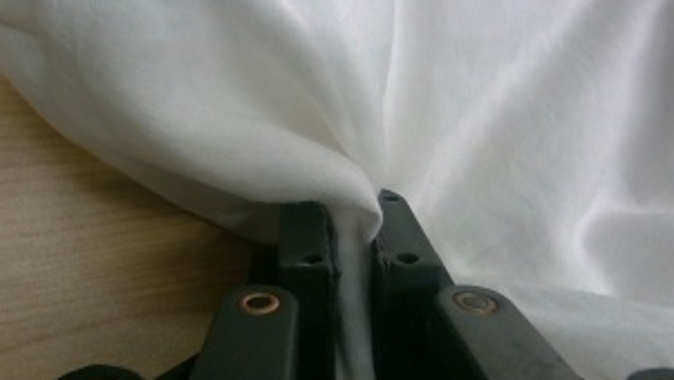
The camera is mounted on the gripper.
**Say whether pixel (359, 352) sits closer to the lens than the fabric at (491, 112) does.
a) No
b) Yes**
b

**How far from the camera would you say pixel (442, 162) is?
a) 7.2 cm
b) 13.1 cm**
b

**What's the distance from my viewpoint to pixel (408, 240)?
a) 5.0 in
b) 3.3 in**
b

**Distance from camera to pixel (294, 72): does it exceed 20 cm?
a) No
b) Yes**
a

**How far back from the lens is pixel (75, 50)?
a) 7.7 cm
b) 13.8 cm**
a

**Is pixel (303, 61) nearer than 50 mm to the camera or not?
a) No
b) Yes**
a

